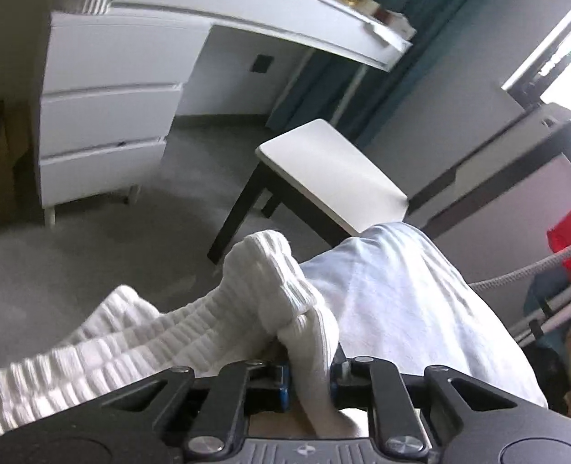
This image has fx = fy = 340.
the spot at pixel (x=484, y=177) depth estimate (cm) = 60
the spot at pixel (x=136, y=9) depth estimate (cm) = 53
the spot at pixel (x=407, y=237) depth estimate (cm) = 37
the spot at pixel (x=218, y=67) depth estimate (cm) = 126
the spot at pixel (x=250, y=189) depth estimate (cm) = 88
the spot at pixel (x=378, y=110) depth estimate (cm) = 136
